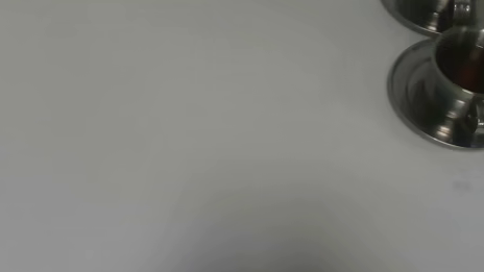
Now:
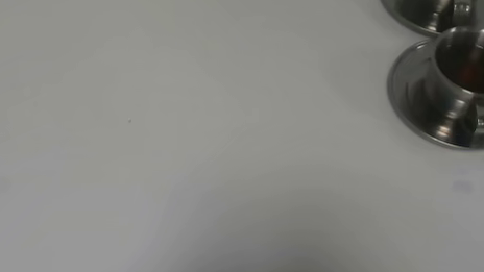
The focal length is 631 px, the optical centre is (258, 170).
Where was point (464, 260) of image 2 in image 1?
[465, 260]
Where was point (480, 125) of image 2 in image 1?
[480, 125]
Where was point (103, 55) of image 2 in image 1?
[102, 55]
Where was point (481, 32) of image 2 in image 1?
[481, 32]
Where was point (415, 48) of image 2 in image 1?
[415, 48]
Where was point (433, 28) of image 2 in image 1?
[433, 28]
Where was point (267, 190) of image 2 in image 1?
[267, 190]
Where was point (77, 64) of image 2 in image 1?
[76, 63]
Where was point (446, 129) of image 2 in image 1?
[447, 129]
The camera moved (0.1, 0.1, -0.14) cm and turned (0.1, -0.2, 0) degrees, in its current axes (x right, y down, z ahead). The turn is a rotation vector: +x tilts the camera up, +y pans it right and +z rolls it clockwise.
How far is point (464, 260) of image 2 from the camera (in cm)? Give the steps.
Same point in image 1: (465, 260)
Lens distortion: small
Without the rotation = (465, 260) rotated by (-0.1, 0.2, 0) degrees = (467, 261)
Shift in x = 467 − 464 = 3 px, too small to triangulate
Estimated depth ≈ 41.7 cm
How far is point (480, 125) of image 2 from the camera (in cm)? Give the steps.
Same point in image 1: (480, 125)
Lens distortion: small
Without the rotation = (480, 125) rotated by (-0.1, 0.2, 0) degrees = (482, 126)
Shift in x = 482 − 480 = 2 px, too small to triangulate
Estimated depth ≈ 45.4 cm
